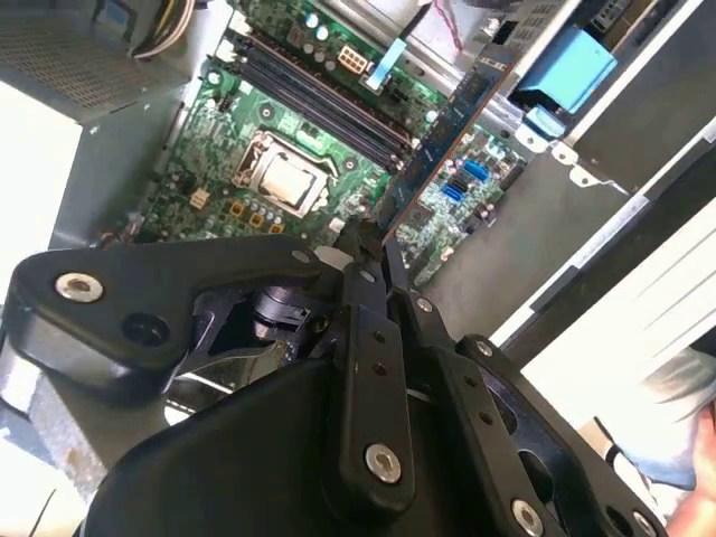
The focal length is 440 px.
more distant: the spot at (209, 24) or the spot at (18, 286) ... the spot at (209, 24)
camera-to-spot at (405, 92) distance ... 12.8 inches
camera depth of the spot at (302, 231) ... 15.2 inches
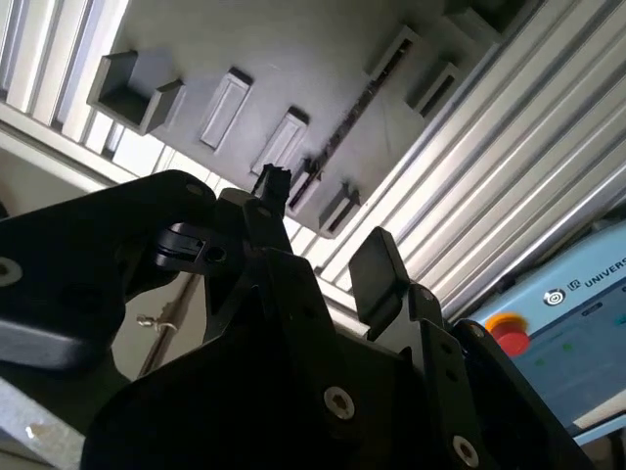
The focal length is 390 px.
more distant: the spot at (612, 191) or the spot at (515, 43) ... the spot at (612, 191)
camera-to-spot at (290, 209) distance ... 11.5 inches
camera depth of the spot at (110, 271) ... 2.8 inches
